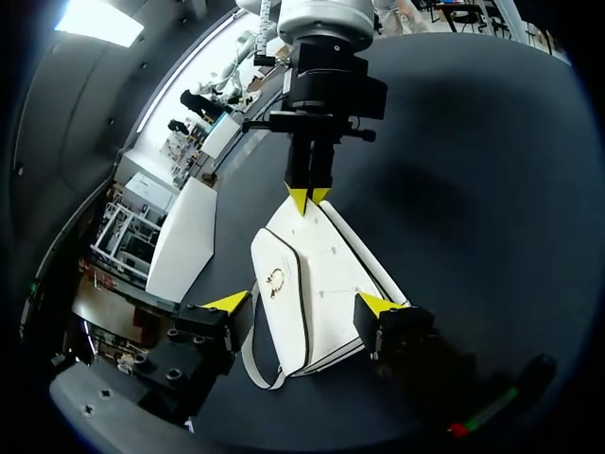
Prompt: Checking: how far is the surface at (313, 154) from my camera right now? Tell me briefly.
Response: Estimated at 208 millimetres.

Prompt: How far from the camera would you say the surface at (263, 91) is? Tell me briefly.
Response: Depth: 1695 millimetres.

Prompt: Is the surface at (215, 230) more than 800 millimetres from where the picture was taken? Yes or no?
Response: No.

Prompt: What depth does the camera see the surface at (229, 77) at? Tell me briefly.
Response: It's about 1076 millimetres away.

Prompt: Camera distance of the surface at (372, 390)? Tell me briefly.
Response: I'd estimate 138 millimetres.

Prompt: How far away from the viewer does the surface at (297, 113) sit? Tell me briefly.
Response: Depth: 170 millimetres.

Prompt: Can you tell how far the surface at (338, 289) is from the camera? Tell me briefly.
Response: I'd estimate 162 millimetres.

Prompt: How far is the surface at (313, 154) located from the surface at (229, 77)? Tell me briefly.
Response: They're about 1421 millimetres apart.

